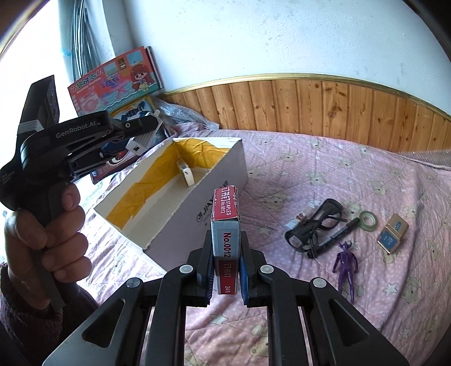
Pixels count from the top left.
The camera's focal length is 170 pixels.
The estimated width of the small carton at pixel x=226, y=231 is 14 millimeters.
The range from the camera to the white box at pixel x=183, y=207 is 248 millimeters.
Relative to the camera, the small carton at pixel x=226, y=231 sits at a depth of 86 millimeters.
